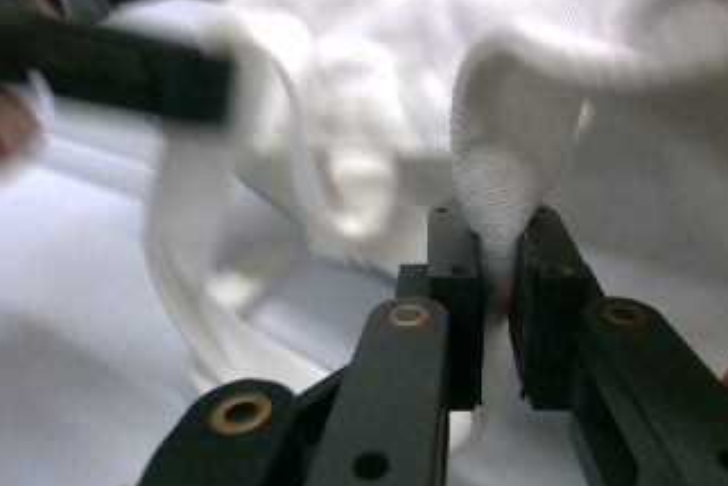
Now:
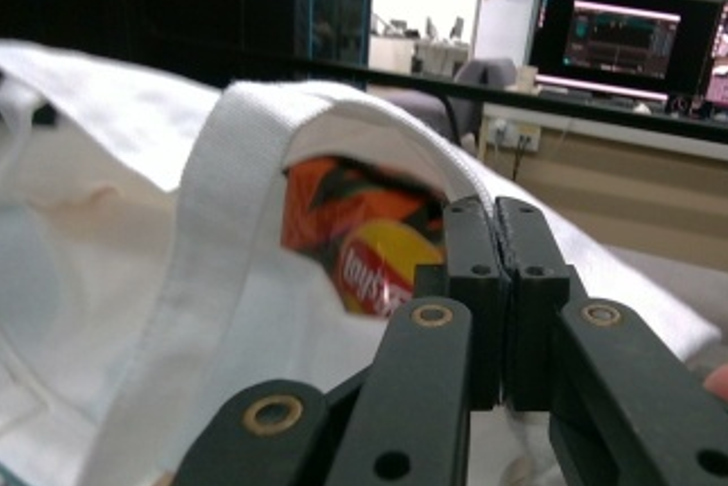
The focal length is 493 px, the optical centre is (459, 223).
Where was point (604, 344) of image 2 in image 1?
on the gripper
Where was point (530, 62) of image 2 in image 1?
out of view
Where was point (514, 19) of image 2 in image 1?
out of view
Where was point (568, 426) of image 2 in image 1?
on the gripper
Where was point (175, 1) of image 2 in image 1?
out of view
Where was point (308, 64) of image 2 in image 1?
out of view
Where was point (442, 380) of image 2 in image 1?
on the gripper
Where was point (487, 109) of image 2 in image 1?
out of view
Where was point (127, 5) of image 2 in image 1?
out of view
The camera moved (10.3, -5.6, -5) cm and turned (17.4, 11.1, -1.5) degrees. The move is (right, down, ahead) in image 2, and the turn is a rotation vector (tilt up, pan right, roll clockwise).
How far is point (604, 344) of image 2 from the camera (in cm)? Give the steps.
Same point in image 1: it moves with the camera, so can't triangulate
Estimated depth ≈ 6.7 cm
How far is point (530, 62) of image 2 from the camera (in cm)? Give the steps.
Same point in image 1: out of view, so can't triangulate
Estimated depth ≈ 179.9 cm
